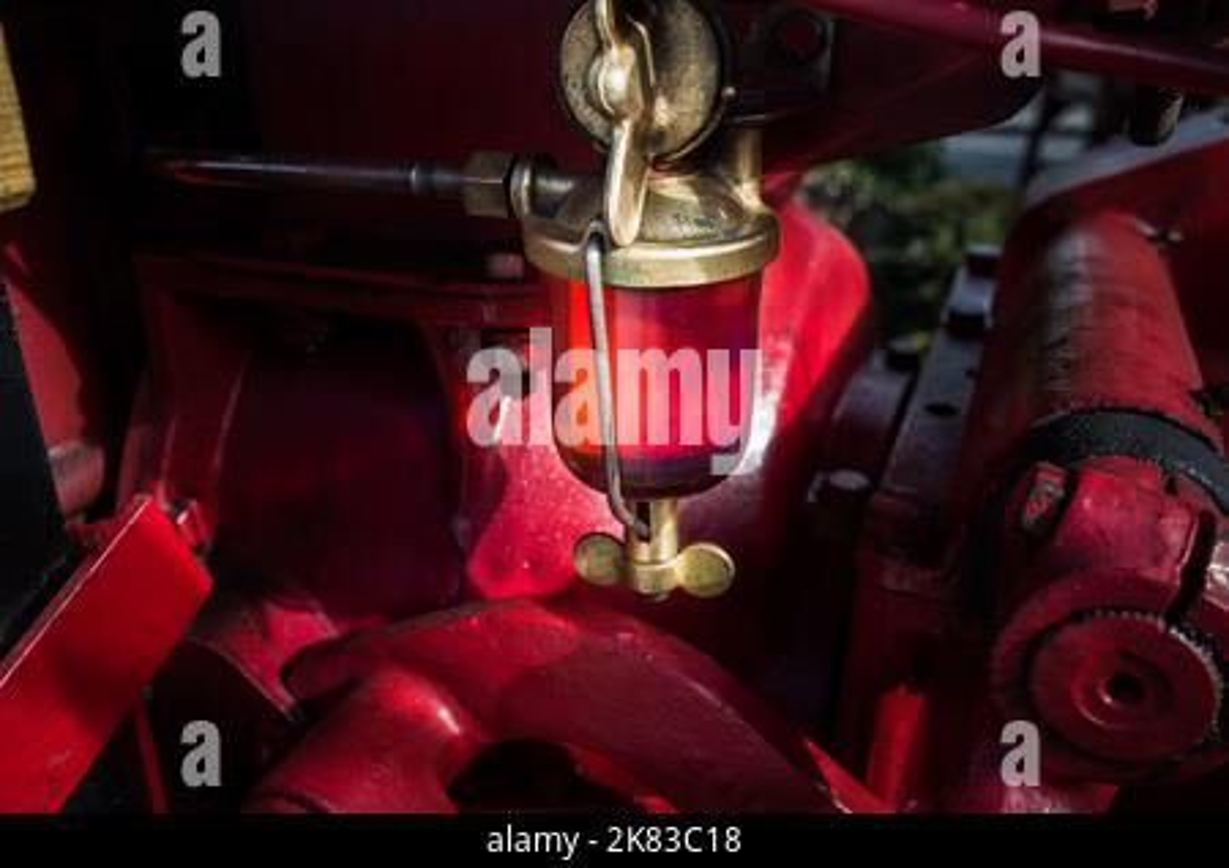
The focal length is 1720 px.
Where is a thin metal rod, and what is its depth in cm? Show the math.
Location: (307, 173)
Endpoints: (148, 162), (462, 181)
Size in the image = √((462 − 148)² + (181 − 162)²) = 315 px
Real size ≈ 8.7 cm
Distance = focal length × real size ÷ size in the image = 1720 × 8.7 ÷ 315 = 47.5 cm
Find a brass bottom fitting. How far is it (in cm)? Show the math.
Location: (654, 558)
Endpoints: (577, 550), (733, 569)
Size in the image = √((733 − 577)² + (569 − 550)²) = 157 px
Real size ≈ 4.1 cm
Distance = focal length × real size ÷ size in the image = 1720 × 4.1 ÷ 157 = 44.9 cm
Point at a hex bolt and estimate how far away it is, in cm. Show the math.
Location: (1044, 500)
Endpoints: (1030, 539), (1052, 465)
Size in the image = √((1052 − 1030)² + (539 − 465)²) = 77 px
Real size ≈ 1.9 cm
Distance = focal length × real size ÷ size in the image = 1720 × 1.9 ÷ 77 = 42.4 cm
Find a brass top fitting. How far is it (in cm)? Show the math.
Location: (670, 225)
Endpoints: (525, 255), (768, 208)
Size in the image = √((768 − 525)² + (255 − 208)²) = 248 px
Real size ≈ 5.9 cm
Distance = focal length × real size ÷ size in the image = 1720 × 5.9 ÷ 248 = 40.9 cm
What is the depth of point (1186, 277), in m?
0.638
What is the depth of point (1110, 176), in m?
0.644
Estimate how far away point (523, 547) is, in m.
0.516
